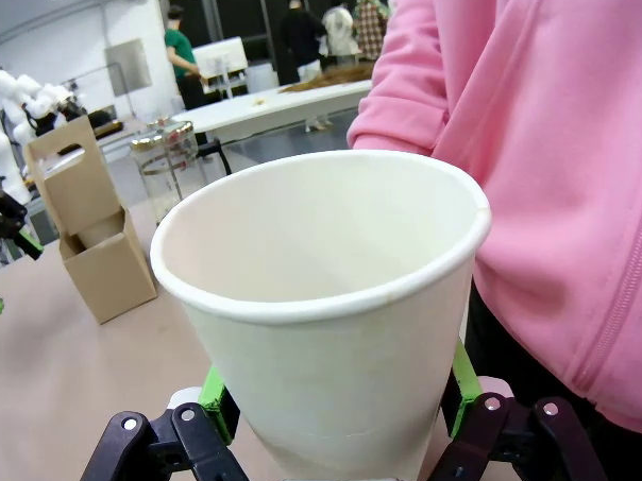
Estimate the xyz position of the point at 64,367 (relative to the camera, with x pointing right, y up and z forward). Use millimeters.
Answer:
(-281, -138, 342)

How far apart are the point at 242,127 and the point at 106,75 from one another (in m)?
5.012

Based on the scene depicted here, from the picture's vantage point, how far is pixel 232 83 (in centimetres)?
480.7

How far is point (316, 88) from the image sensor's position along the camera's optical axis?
169.3 cm

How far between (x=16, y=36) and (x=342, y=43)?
4.924 metres

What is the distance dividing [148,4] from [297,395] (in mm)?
6623

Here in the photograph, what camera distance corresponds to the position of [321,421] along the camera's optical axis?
0.088 meters

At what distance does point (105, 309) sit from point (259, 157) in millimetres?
3650

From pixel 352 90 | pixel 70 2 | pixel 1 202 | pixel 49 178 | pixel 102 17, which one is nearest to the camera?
pixel 1 202

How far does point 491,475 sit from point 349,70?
188.2 cm

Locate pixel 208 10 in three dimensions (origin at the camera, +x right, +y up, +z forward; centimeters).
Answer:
(-181.0, 376.5, 535.0)

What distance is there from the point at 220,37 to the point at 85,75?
89.39 inches

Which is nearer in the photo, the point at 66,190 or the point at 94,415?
the point at 94,415

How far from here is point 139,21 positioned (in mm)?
4887

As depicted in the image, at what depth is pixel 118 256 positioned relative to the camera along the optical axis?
1.290 feet

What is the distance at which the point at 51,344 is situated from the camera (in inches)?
14.91

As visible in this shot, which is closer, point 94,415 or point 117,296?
point 94,415

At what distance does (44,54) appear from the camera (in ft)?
13.856

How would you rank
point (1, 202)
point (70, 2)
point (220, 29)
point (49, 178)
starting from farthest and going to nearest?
point (220, 29) → point (70, 2) → point (49, 178) → point (1, 202)

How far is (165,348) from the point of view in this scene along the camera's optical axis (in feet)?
1.163

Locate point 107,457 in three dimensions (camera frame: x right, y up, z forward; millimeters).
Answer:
(-53, -53, 75)

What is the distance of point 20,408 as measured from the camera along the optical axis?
290 millimetres

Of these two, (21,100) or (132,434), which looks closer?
(132,434)
